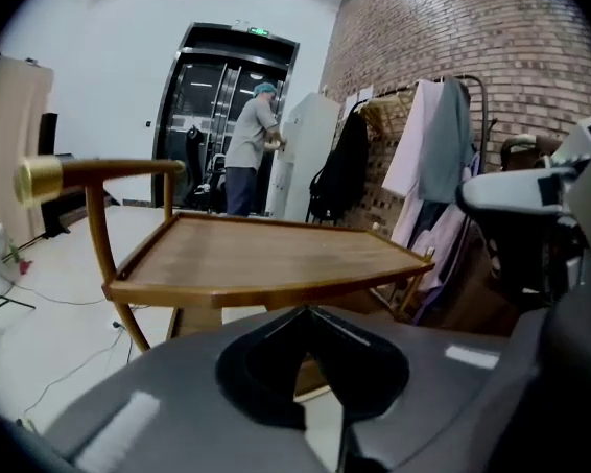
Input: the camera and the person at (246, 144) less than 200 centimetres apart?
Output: Yes.
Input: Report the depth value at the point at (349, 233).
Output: 52.9 centimetres.
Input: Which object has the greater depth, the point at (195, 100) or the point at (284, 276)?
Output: The point at (195, 100), by depth.
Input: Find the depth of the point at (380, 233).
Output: It's about 111.4 centimetres away.
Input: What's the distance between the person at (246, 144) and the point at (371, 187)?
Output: Straight line: 106.7 centimetres.
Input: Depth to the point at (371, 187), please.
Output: Close to 119.7 centimetres.
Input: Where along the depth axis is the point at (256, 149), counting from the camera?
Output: 116.7 centimetres or so.
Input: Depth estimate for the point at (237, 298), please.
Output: Roughly 15.8 centimetres from the viewpoint.
